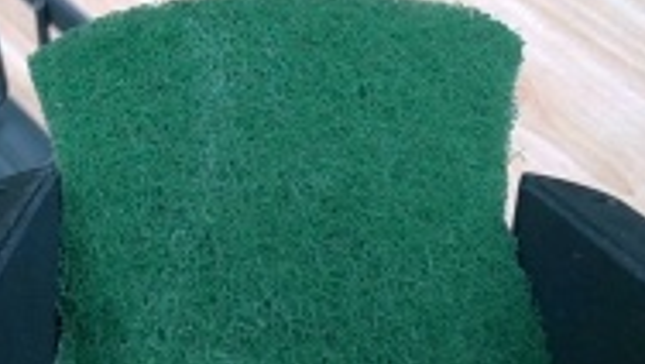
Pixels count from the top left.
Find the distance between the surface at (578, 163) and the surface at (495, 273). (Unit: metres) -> Around 0.22 metres.
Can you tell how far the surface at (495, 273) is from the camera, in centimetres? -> Looks like 9 centimetres.
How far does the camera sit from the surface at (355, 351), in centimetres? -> 8 centimetres or so.
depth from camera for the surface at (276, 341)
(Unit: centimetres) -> 8 centimetres or so.
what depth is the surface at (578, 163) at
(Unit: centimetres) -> It's 30 centimetres away.
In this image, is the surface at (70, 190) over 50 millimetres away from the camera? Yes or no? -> yes
